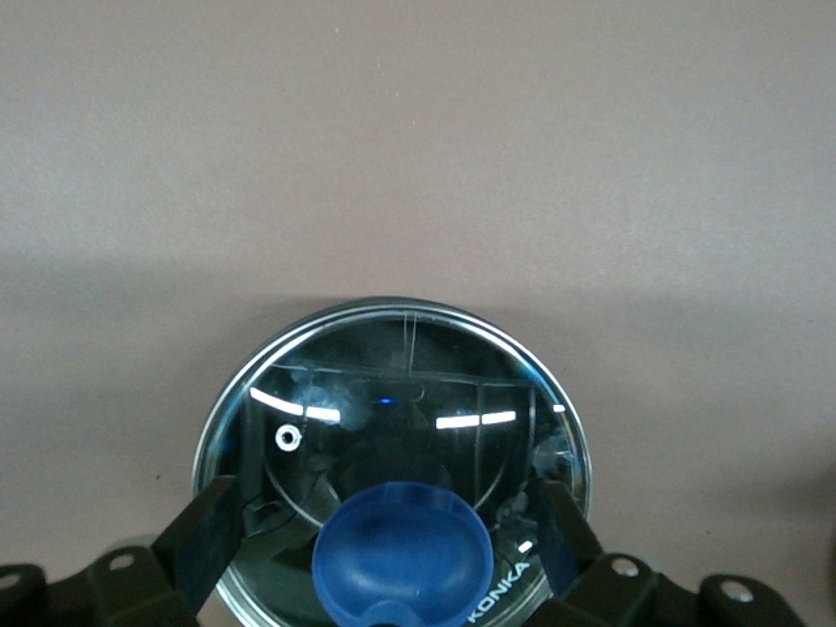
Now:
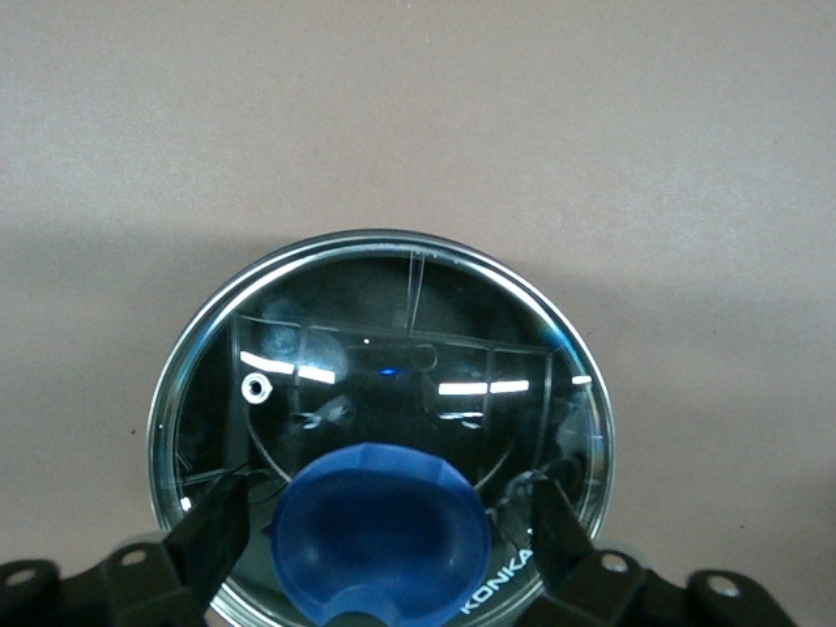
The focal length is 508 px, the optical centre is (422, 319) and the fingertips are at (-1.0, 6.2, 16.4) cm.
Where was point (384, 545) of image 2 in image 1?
[404, 566]
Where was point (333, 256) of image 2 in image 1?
[347, 321]
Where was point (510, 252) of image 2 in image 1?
[493, 300]
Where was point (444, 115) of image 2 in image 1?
[431, 185]
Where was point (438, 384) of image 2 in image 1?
[434, 418]
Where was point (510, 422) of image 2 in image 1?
[500, 450]
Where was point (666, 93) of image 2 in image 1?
[619, 161]
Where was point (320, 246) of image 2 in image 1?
[333, 317]
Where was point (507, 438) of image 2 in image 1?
[498, 463]
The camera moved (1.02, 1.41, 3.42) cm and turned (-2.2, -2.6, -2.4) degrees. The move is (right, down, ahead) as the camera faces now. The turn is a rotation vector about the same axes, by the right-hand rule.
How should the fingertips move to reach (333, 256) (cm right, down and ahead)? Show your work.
Same point in image 1: (347, 321)
Lens distortion: small
With the camera's turn undone = (347, 321) rotated by (2.2, 2.6, 2.4) degrees = (371, 299)
Parallax in y = 299 - 256 = 43 px
Pixels from centre = 299 - 319 = -20 px
Depth = (focal length * move down - pixels from centre * move ahead) / parallax = (508 * 1.41 - (-20) * 3.42) / 43 = (716.28 - (-68.4)) / 43 = 784.68 / 43 = 18.2 cm
Right of the camera = (x - centre x) * depth / focal length = (333 - 422) * 18.2 / 508 = -3.2 cm
Down from the camera = (y - centre y) * depth / focal length = (256 - 319) * 18.2 / 508 = -2.3 cm
From the fingertips = (right, down, depth) - fingertips = (-3.2, -2.3, 18.2) - (-1.0, 6.2, 16.4) = (-2.2, -8.5, 1.8) cm
Between the fingers? no
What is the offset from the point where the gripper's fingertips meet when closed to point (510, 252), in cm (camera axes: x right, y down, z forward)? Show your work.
Same point in image 1: (493, 300)
Lens distortion: small
With the camera's turn undone = (493, 300) rotated by (2.2, 2.6, 2.4) degrees = (518, 284)
Parallax in y = 284 - 252 = 32 px
Pixels from centre = 284 - 319 = -35 px
Depth = (focal length * move down - pixels from centre * move ahead) / parallax = (508 * 1.41 - (-35) * 3.42) / 32 = (716.28 - (-119.7)) / 32 = 835.98 / 32 = 26.1 cm
Right of the camera = (x - centre x) * depth / focal length = (510 - 422) * 26.1 / 508 = 4.5 cm
Down from the camera = (y - centre y) * depth / focal length = (252 - 319) * 26.1 / 508 = -3.4 cm
From the fingertips = (right, down, depth) - fingertips = (4.5, -3.4, 26.1) - (-1.0, 6.2, 16.4) = (5.5, -9.6, 9.7) cm
Between the fingers? no
